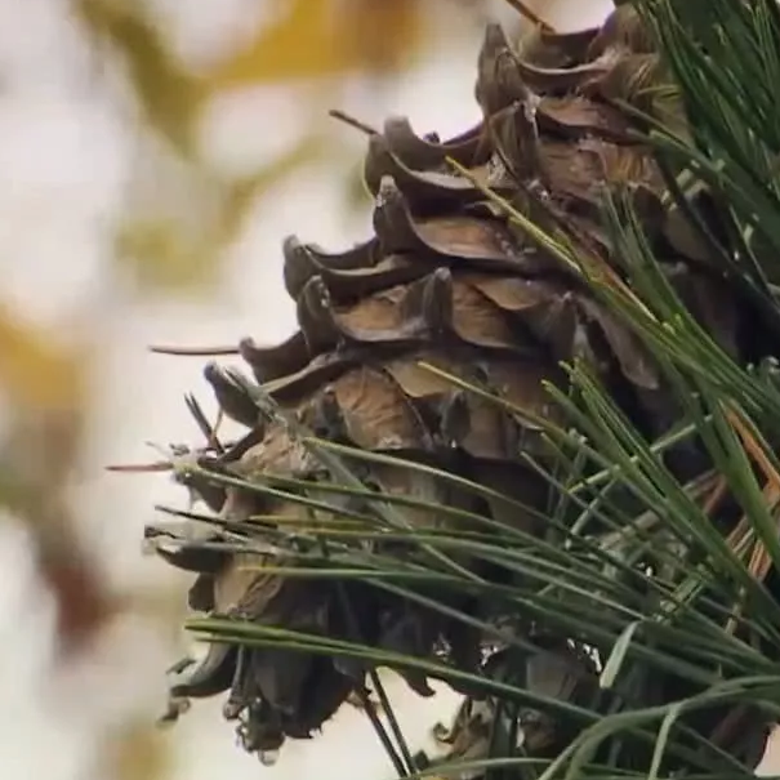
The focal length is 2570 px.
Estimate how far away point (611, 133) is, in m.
0.41
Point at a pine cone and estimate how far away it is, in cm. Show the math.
Position in the image: (433, 357)
Edge pixels: (228, 713), (632, 13)
Size in pixels = sqrt((632 - 228)^2 + (713 - 13)^2) = 808 px
Real size: about 12.6 cm
Depth = focal length * real size / size in pixels = 2570 * 12.6 / 808 = 40.1 cm
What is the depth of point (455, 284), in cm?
40.4
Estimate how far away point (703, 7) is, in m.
0.37
